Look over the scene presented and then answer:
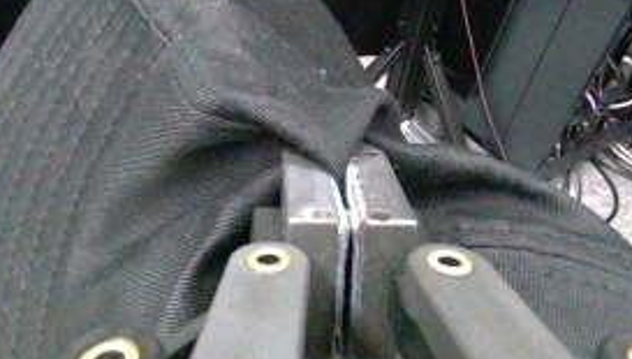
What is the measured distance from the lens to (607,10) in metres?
1.081

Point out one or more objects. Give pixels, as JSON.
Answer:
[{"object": "hat", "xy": [137, 151]}]

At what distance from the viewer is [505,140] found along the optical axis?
1437mm

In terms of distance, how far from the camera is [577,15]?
3.704ft

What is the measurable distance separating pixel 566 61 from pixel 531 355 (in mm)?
1306

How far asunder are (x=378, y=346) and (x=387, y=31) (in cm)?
148.8

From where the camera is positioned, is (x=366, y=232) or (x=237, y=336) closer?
(x=237, y=336)

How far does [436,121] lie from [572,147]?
0.377 meters

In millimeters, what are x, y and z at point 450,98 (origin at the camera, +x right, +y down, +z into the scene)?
(386, -237, 1478)

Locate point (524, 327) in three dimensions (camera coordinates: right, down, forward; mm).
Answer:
(24, 17, 60)

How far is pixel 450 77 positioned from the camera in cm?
147.7

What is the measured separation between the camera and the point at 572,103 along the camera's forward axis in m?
1.235

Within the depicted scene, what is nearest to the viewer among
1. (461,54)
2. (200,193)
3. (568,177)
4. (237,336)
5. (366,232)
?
(237,336)

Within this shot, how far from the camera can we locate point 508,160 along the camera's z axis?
1458 millimetres

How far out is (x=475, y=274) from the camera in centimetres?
7.0

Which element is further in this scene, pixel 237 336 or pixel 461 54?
pixel 461 54

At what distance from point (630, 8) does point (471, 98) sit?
0.470 meters

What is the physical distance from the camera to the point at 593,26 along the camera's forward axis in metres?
1.117
